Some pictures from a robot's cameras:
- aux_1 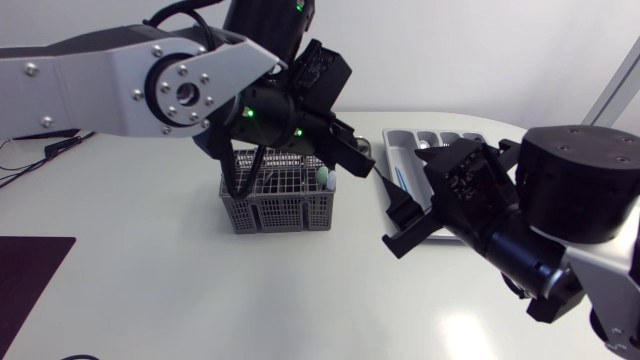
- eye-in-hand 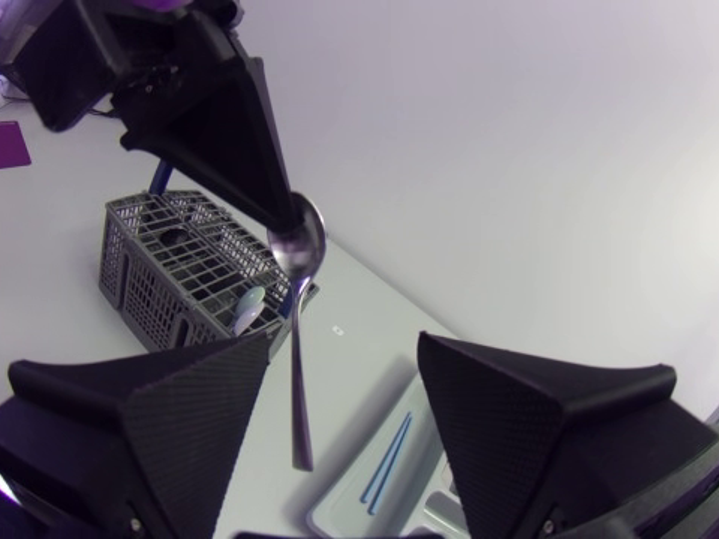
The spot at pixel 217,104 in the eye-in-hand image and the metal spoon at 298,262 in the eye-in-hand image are 7.8 cm apart.
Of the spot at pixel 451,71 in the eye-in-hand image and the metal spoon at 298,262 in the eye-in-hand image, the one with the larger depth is the spot at pixel 451,71 in the eye-in-hand image.
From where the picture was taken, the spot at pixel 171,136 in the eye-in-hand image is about 10.1 cm away.
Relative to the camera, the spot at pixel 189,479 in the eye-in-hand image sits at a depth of 6.2 cm.
